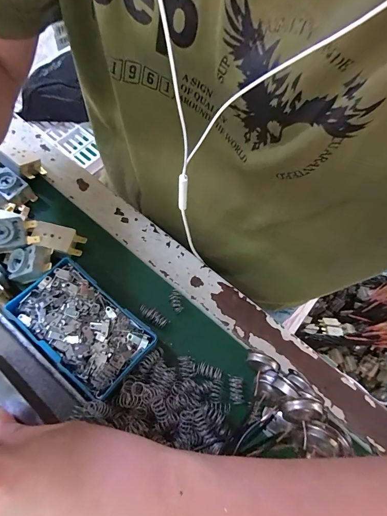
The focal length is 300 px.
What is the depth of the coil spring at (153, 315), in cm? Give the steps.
Edge pixels: (140, 306), (164, 326)
Actual size ≈ 3.0 cm
Size in pixels = √((164 − 140)² + (326 − 306)²) = 31 px
Depth = focal length × actual size / size in pixels = 300 × 3.0 / 31 = 29.0 cm
